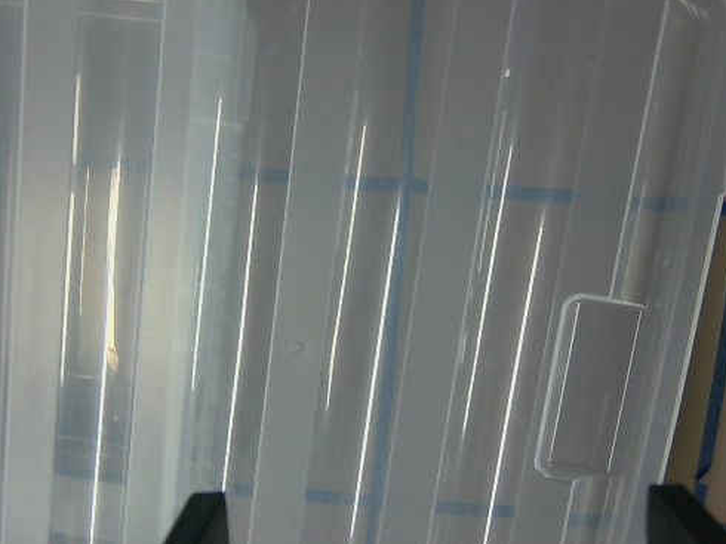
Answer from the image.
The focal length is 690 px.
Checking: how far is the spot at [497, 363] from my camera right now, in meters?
0.497 m.
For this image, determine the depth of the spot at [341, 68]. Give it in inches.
18.3 in.
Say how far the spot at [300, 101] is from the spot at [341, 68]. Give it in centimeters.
3.6 cm.
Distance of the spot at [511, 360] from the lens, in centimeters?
49.6 cm.
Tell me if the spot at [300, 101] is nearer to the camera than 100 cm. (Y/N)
Y.
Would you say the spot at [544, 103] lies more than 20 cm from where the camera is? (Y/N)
Y.
